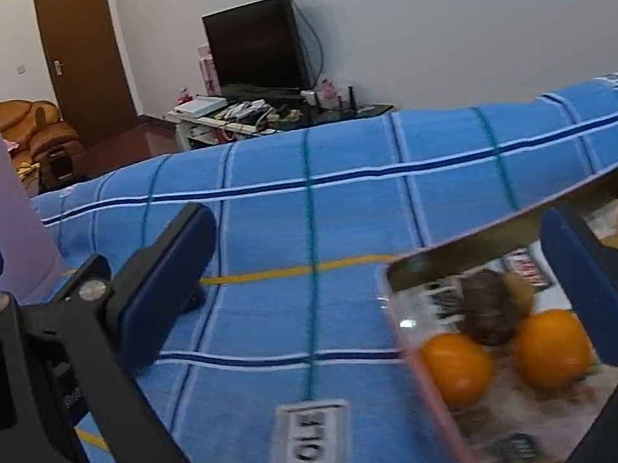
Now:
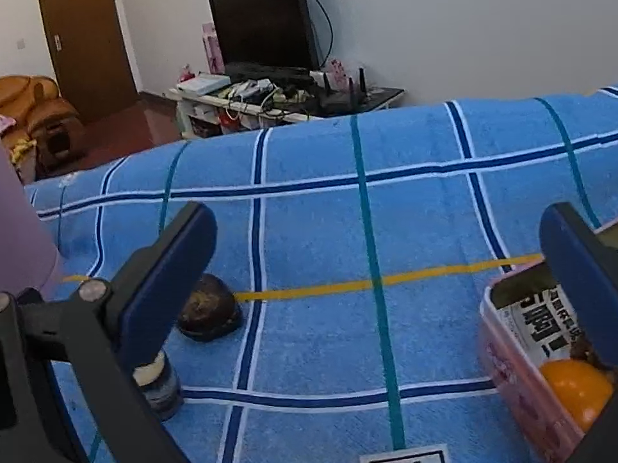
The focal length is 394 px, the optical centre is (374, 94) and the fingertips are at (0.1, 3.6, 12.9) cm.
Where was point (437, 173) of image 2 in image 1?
[372, 176]
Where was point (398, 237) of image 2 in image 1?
[335, 231]
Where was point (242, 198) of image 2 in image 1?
[210, 200]
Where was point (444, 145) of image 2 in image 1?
[380, 152]
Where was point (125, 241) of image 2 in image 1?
[116, 239]
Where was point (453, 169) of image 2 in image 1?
[387, 172]
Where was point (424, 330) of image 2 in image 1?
[347, 307]
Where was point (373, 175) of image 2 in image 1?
[318, 179]
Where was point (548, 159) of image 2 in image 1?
[476, 162]
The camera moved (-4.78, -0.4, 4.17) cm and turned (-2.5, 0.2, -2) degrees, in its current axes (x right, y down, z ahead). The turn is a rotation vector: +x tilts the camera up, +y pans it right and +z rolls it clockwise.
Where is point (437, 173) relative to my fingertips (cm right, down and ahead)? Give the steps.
Match in image 1: (372, 176)
Lens distortion: small
Corrected for the turn = (372, 176) rotated by (2.5, -0.2, 2) degrees = (368, 158)
Shift in x = 368 - 437 = -69 px
Pixels from centre = 368 - 374 = -6 px
Depth = (focal length * move right - pixels from centre * move ahead) / shift = (394 * (-4.78) - (-6) * 4.17) / (-69) = (-1883.32 - (-25.02)) / (-69) = -1858.3 / (-69) = 26.9 cm
Right of the camera = (x - centre x) * depth / focal length = (437 - 374) * 26.9 / 394 = 4.3 cm
Down from the camera = (y - centre y) * depth / focal length = (173 - 94) * 26.9 / 394 = 5.4 cm
Offset = (right, down, depth) - fingertips = (4.3, 5.4, 26.9) - (0.1, 3.6, 12.9) = (4.2, 1.8, 14.0) cm
Between the fingers? no
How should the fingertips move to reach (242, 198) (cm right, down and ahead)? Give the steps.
Match in image 1: (210, 200)
Lens distortion: too large to triangulate
Estimated depth: about 26.7 cm
Right of the camera: about -9.6 cm
Down from the camera: about 7.5 cm
Offset = (right, down, depth) - fingertips = (-9.6, 7.5, 26.7) - (0.1, 3.6, 12.9) = (-9.7, 3.9, 13.8) cm
Between the fingers? no
